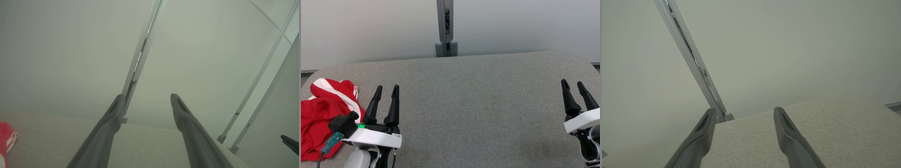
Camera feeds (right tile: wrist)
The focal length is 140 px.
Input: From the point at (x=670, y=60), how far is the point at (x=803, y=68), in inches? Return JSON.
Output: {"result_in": 24}
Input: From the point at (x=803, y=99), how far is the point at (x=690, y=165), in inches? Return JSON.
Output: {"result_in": 29}
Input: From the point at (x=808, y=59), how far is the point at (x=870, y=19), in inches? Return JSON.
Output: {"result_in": 10}
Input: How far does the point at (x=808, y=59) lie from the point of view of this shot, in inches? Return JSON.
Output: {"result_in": 26}
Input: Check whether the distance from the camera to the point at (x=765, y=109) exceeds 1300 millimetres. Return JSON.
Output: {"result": false}
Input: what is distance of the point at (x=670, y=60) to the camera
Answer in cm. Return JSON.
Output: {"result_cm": 66}
